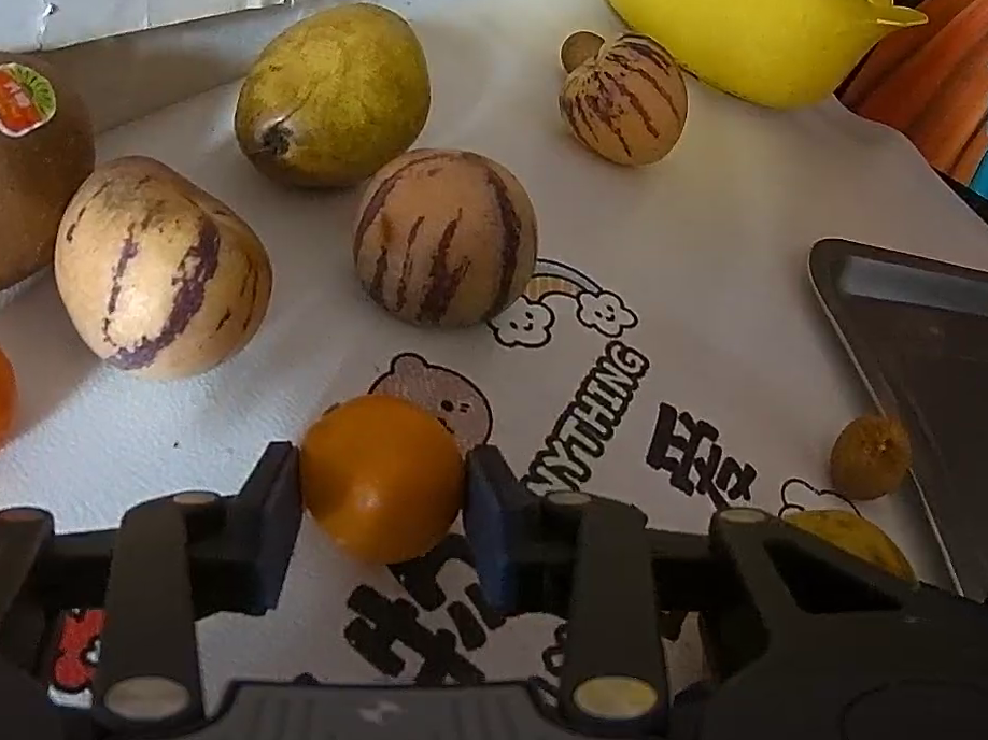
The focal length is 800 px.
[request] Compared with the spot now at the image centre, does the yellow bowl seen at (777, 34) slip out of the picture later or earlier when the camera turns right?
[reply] later
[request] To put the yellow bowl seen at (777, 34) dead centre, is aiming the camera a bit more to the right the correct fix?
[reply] yes
